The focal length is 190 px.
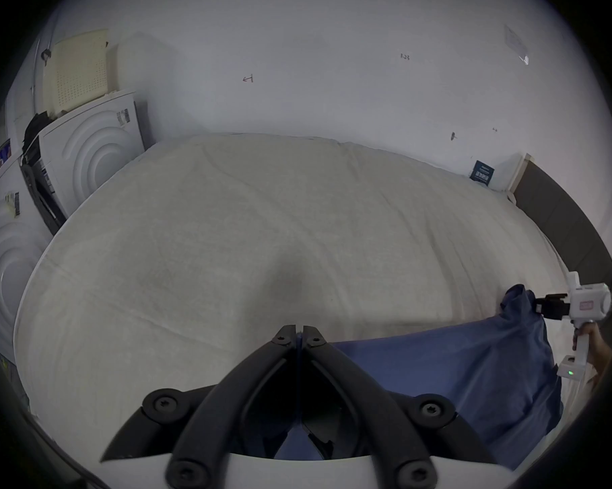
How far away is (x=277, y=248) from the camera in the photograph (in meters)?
0.277

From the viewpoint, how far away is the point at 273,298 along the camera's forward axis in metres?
0.223

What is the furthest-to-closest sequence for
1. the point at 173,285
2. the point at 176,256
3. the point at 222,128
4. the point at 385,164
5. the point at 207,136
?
the point at 222,128
the point at 207,136
the point at 385,164
the point at 176,256
the point at 173,285

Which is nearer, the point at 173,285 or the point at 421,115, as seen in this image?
the point at 173,285

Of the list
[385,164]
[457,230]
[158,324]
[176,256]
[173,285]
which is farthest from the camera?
[385,164]

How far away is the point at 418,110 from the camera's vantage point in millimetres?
614

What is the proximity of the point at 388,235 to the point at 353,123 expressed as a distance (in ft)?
2.129

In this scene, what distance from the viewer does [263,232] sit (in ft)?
0.973

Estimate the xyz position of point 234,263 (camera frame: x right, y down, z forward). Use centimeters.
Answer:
(-9.8, 2.6, 25.1)

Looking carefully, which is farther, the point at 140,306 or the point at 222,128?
the point at 222,128

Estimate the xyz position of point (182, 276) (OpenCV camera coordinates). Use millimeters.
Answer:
(-169, 45, 226)

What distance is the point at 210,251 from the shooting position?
0.853ft

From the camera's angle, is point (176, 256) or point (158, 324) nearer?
point (158, 324)

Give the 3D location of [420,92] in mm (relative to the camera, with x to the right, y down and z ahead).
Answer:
(498, -651, 555)

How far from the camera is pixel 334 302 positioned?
0.227 meters

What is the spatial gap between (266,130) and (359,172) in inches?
20.96

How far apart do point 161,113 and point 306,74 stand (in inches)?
30.71

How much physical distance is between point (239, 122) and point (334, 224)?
763 millimetres

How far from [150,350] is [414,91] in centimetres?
109.3

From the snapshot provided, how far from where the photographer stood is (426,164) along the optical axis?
0.709 m

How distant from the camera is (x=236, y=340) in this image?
184 millimetres

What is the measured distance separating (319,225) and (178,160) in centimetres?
51.1

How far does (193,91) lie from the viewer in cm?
61.1
